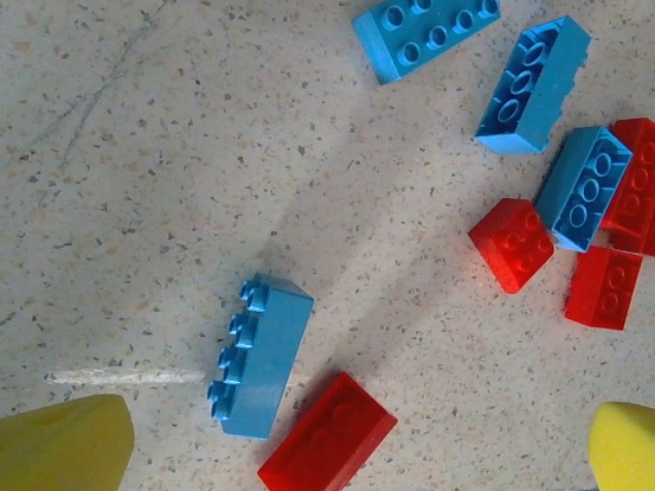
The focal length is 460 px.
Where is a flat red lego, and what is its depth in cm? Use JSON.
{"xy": [326, 448], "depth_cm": 21.4}
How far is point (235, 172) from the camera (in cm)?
20.1
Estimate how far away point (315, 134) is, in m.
0.212
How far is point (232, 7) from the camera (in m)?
0.189
